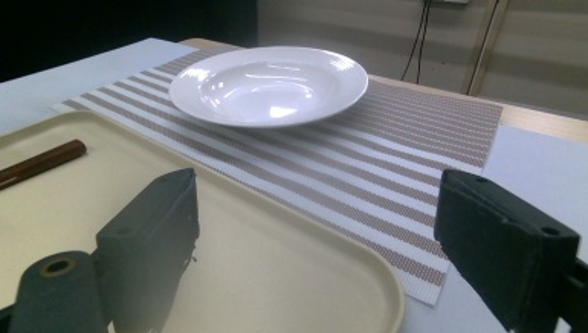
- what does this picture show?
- a white plate sits on a striped placemat next to a beige tray, with dark gripper fingers in the foreground.
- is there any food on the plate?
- no, it's empty
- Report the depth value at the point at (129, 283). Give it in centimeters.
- Close to 6.5 centimeters.
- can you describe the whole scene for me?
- a shiny white plate rests on a brown and white striped placemat on a table. a beige tray with a brown stick-like object on it is at the left, and two dark gripper fingers reach in from the bottom. behind the table there's a dark area on the left and a pale wall with cables on the right.
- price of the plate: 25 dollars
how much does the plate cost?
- the plate costs 25 dollars.
